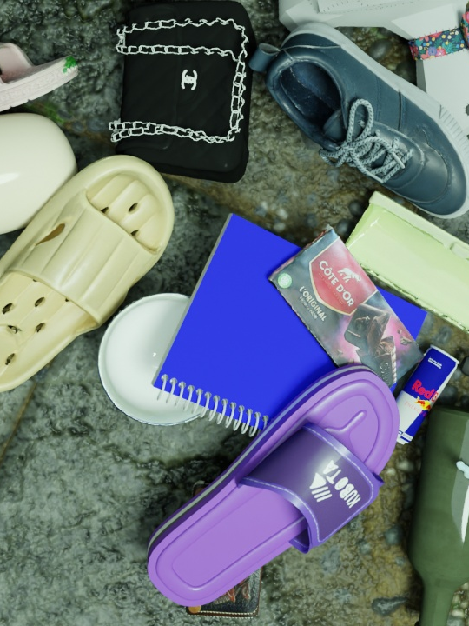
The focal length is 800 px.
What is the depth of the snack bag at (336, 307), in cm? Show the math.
Opposite edges: (299, 251), (399, 380)
Actual size across the line of sight ≈ 14.7 cm
Size in pixels = √((399 − 299)² + (380 − 251)²) = 163 px
Distance from the camera = focal length × actual size / size in pixels = 800 × 14.7 / 163 = 72.1 cm
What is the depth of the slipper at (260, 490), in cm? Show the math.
Opposite edges: (165, 596), (389, 387)
Actual size across the line of sight ≈ 26.3 cm
Size in pixels = √((389 − 165)² + (596 − 387)²) = 306 px
Distance from the camera = focal length × actual size / size in pixels = 800 × 26.3 / 306 = 68.8 cm
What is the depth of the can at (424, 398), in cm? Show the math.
Opposite edges: (451, 356), (397, 442)
Actual size across the line of sight ≈ 9.6 cm
Size in pixels = √((451 − 397)² + (442 − 356)²) = 102 px
Distance from the camera = focal length × actual size / size in pixels = 800 × 9.6 / 102 = 75.3 cm
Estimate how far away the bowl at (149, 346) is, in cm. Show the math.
Opposite edges: (155, 294), (155, 425)
Actual size across the line of sight ≈ 11.9 cm
Size in pixels = 425 − 294 = 131 px
Distance from the camera = focal length × actual size / size in pixels = 800 × 11.9 / 131 = 72.7 cm
